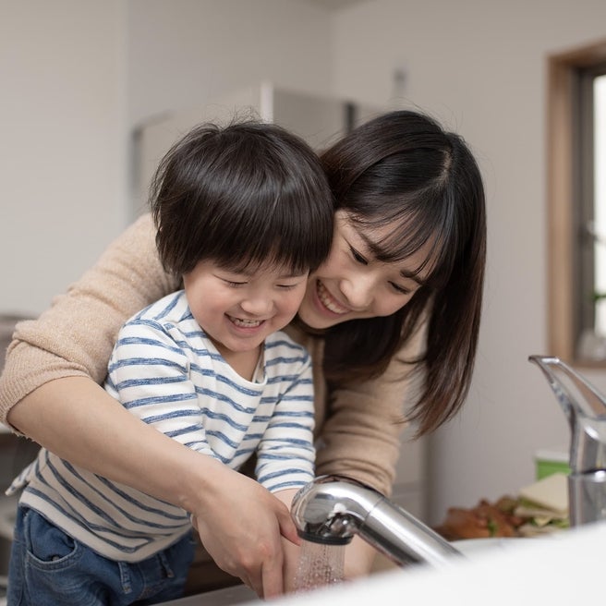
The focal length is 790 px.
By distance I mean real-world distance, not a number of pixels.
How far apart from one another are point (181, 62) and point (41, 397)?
284 cm

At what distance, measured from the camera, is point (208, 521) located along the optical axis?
0.69 metres

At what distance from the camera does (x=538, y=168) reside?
3039mm

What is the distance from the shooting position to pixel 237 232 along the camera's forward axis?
79 centimetres

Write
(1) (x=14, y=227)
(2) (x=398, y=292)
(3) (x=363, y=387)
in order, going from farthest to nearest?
(1) (x=14, y=227) → (3) (x=363, y=387) → (2) (x=398, y=292)

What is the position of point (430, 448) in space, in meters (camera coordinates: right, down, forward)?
(0.53, 0.61, 3.31)

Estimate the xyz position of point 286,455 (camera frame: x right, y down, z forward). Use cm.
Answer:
(-2, 18, 92)

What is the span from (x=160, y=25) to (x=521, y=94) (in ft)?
4.93

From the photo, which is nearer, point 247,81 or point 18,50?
point 18,50

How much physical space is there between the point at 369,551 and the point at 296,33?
3.28 meters

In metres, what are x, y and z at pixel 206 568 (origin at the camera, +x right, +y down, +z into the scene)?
(-0.15, 0.41, 1.24)

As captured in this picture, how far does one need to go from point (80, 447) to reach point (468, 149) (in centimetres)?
60

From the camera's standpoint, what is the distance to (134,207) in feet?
10.6

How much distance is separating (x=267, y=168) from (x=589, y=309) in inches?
98.6

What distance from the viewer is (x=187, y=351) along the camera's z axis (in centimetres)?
85

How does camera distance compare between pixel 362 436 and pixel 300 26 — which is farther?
pixel 300 26

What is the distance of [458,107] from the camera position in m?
3.31

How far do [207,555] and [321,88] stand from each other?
2863 mm

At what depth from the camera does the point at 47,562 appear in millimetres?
937

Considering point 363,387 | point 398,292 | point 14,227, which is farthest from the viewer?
point 14,227

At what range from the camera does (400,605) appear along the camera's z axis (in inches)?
12.5

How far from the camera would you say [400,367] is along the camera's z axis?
3.70 ft

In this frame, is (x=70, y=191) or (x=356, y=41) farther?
(x=356, y=41)
